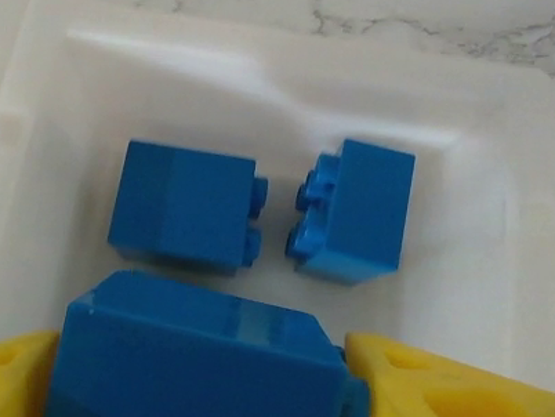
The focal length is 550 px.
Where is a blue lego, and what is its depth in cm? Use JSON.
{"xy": [180, 381], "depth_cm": 7.5}
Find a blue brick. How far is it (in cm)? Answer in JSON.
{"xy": [187, 202], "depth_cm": 15.5}
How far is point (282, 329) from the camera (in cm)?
8.6
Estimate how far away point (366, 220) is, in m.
0.140
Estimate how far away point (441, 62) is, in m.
0.121
